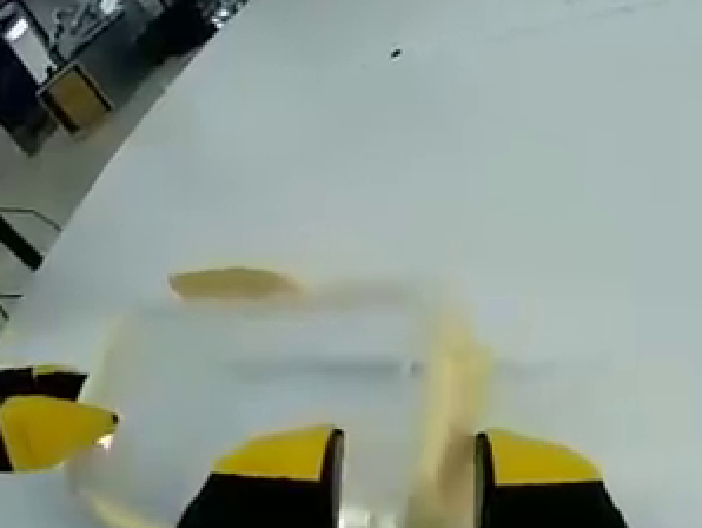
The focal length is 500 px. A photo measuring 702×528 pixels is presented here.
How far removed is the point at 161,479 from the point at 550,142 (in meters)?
0.298

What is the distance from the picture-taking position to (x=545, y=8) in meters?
0.362

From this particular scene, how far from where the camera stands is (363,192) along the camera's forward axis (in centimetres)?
32.3

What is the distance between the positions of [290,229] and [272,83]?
0.275 m

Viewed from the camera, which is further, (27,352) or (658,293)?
(27,352)

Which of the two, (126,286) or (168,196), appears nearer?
(126,286)

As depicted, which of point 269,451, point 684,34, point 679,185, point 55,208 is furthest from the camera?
point 55,208

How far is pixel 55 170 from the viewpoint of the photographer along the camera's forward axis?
153.31 inches

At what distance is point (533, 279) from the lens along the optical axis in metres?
0.219

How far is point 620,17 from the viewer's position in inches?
11.95

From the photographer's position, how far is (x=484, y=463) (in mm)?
98

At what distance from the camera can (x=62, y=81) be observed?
3.942m

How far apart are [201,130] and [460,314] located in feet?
1.444

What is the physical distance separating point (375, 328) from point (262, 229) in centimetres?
14.2

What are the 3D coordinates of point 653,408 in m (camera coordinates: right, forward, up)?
(0.110, 0.155, -0.058)

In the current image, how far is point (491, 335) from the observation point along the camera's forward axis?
0.699 ft

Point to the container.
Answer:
(281,378)

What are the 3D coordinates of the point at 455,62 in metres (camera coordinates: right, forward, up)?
(0.084, 0.372, 0.162)
